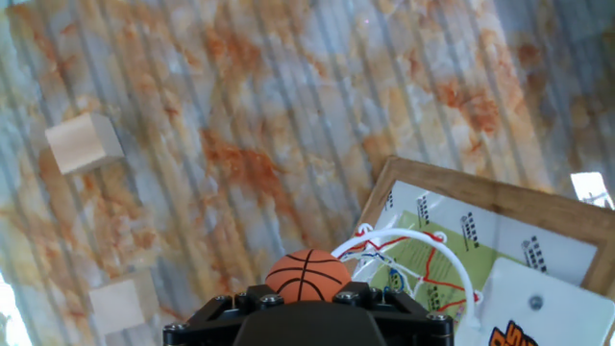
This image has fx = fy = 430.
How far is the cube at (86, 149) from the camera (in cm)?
52.7
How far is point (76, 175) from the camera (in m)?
0.61
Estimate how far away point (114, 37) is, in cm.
60.6
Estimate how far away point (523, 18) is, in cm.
60.8
